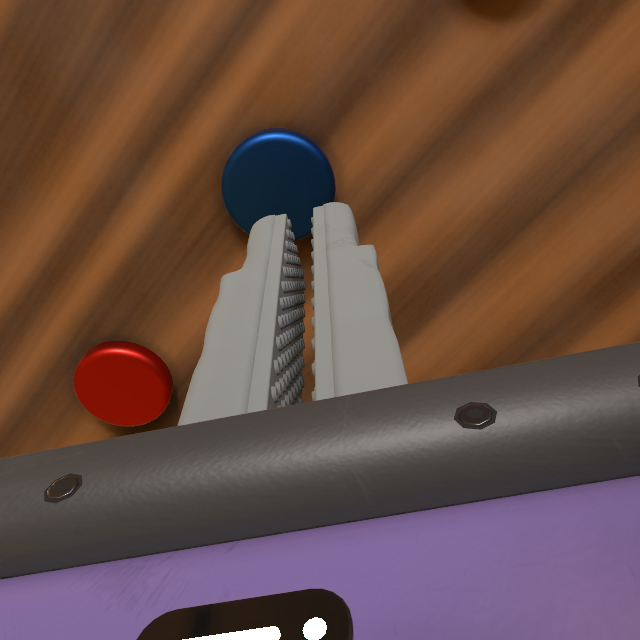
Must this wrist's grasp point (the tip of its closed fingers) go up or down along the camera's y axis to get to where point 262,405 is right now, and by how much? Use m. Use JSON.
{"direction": "down", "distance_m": 0.037}

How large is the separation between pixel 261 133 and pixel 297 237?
0.049 meters

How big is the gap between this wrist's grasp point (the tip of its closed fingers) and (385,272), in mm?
120

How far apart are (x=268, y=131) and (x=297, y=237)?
49 millimetres

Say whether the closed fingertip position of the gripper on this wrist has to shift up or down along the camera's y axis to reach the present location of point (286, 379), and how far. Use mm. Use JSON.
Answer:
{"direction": "down", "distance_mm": 35}

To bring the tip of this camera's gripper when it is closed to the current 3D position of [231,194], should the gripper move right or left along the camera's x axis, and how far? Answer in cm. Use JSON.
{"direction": "left", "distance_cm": 3.6}

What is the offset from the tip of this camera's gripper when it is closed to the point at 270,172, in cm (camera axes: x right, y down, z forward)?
(-1.8, -4.2, 7.9)

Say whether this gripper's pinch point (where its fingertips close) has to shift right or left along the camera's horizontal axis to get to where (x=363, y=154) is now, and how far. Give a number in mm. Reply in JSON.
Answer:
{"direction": "right", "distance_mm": 23}

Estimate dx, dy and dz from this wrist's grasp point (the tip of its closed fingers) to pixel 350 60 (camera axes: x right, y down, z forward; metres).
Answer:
(0.016, -0.086, 0.066)

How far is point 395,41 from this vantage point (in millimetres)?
247

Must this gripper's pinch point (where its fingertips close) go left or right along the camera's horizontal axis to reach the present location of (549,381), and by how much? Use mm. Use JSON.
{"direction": "right", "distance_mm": 31}

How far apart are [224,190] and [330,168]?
0.159 feet

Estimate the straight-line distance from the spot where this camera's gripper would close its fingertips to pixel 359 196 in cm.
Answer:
10.3

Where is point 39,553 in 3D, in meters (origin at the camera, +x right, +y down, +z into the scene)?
(-0.030, 0.025, 0.065)

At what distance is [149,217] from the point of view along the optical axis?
283 millimetres

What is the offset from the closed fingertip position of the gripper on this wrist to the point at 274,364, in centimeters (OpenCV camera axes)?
(-0.5, 3.1, -7.3)

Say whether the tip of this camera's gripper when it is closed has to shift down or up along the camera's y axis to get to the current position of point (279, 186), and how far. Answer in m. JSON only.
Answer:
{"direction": "up", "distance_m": 0.037}

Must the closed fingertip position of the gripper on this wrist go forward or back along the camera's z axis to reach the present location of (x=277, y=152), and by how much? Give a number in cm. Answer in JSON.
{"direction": "forward", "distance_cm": 7.5}

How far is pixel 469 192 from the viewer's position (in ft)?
0.915

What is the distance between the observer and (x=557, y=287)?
304mm
